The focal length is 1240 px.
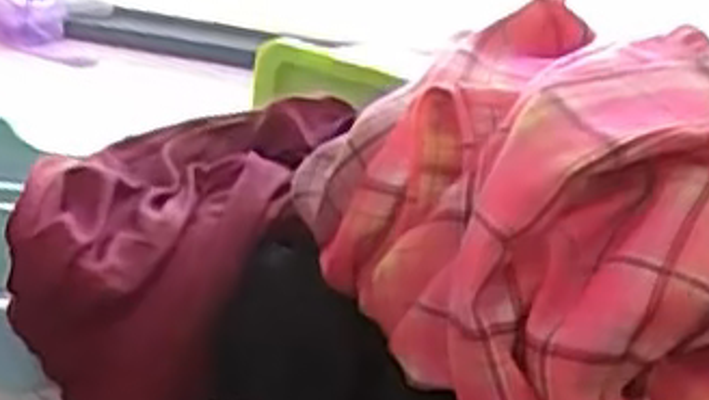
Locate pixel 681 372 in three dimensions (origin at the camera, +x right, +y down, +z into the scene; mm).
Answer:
(127, 67, 478)

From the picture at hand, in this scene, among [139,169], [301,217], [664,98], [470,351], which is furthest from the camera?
[139,169]

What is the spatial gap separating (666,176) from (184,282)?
20.6 cm

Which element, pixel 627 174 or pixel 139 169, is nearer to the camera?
pixel 627 174

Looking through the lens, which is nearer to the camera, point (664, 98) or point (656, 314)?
point (656, 314)

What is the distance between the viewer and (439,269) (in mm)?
460

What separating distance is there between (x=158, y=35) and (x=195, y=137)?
1.207ft

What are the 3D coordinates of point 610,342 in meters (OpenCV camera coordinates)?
(0.090, 0.050, 0.437)

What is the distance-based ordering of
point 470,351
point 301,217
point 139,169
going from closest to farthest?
point 470,351 → point 301,217 → point 139,169

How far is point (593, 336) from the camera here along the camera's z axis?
435 millimetres

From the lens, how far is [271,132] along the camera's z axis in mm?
614

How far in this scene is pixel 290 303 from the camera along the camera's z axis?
512mm

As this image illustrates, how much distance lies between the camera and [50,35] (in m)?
0.992

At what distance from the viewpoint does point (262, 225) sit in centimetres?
55.3

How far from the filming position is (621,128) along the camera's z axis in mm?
444

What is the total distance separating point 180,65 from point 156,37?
0.096 feet

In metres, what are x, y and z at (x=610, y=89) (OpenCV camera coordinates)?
(0.099, -0.043, 0.480)

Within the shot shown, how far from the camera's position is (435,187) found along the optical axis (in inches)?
18.81

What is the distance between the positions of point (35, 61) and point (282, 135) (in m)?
0.442

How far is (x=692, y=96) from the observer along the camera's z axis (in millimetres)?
487

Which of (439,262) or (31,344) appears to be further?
(31,344)

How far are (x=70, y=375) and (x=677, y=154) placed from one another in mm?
277

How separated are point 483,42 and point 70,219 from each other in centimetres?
19.6
